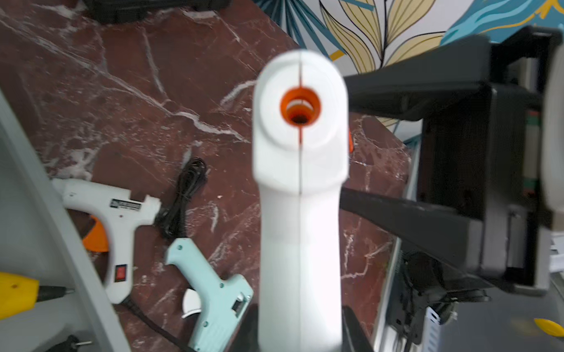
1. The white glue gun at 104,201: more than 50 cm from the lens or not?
Nope
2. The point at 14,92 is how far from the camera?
33.1 cm
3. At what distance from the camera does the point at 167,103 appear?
40.8 cm
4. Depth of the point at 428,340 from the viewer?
45.9 cm
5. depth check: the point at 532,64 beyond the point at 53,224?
Nope
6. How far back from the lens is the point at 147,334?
30.9 cm
